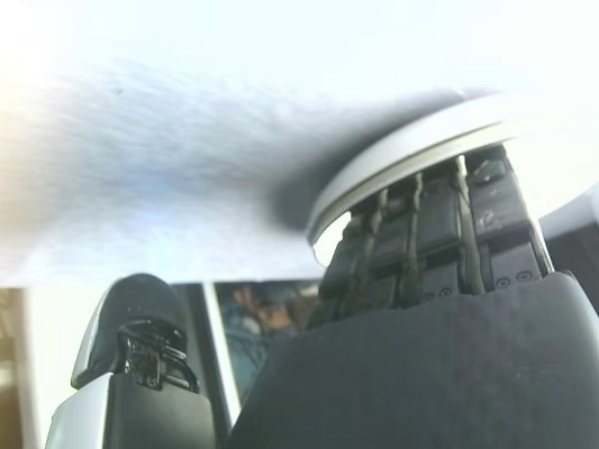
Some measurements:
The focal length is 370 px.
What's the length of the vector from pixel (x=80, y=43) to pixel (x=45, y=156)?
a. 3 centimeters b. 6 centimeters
b
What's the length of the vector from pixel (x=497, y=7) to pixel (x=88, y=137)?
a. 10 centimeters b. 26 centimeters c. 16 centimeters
c
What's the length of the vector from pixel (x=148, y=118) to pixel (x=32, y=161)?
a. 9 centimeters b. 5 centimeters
b
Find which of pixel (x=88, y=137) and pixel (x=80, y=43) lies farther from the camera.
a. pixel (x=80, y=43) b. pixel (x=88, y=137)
b
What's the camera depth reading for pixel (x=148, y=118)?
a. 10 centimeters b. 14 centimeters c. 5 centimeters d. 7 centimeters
b
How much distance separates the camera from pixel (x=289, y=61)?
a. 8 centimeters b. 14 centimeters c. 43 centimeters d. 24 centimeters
b
